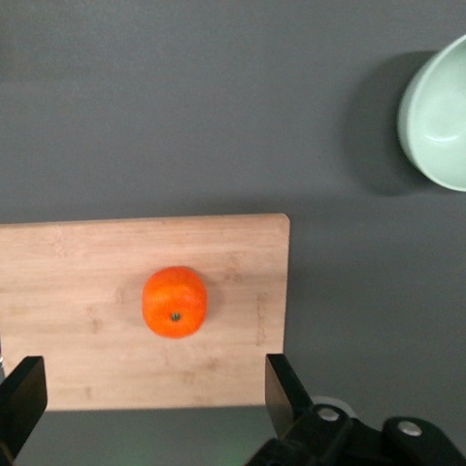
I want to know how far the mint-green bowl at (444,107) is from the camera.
13.8 inches.

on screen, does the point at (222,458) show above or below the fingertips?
Below.

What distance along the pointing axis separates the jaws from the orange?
7.4 inches.

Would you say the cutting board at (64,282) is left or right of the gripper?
Left.

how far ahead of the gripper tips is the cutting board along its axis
9.6 inches.

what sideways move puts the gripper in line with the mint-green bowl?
10.1 inches right.

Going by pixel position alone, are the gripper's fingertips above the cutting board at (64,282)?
No.

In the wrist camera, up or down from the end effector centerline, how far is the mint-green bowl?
6.6 inches up.

